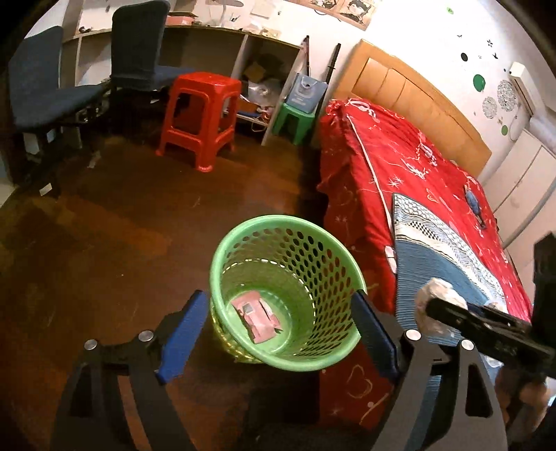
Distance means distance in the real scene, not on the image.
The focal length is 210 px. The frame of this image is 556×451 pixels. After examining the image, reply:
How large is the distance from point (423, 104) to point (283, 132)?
1259mm

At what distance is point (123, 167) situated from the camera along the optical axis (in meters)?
0.85

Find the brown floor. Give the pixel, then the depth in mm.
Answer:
(104, 226), 647 mm

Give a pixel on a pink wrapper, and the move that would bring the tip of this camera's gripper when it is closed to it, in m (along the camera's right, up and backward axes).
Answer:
(259, 321), offset (-0.041, -0.164, -0.340)

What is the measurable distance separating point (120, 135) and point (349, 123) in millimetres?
1355

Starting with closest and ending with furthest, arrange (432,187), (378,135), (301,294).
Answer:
(301,294) → (432,187) → (378,135)

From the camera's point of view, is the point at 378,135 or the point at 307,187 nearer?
the point at 378,135

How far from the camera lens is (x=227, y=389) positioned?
1.612ft

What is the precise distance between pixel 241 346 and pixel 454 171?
183.9 centimetres

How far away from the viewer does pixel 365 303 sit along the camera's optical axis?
9.8cm

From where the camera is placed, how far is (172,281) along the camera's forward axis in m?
0.64

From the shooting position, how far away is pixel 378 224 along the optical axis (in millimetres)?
423

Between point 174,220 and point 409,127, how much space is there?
156.7cm

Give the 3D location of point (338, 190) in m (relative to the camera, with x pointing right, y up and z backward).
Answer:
(0.211, 0.156, -0.705)

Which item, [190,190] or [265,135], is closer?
[190,190]

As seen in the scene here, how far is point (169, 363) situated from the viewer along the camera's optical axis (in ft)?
0.21

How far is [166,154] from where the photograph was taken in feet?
3.33

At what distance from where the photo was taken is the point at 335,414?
293 mm

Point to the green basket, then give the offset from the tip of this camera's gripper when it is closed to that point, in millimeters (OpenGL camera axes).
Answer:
[243,236], offset (-56, 34, -227)

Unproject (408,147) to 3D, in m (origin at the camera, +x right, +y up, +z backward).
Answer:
(0.807, 0.544, -1.054)
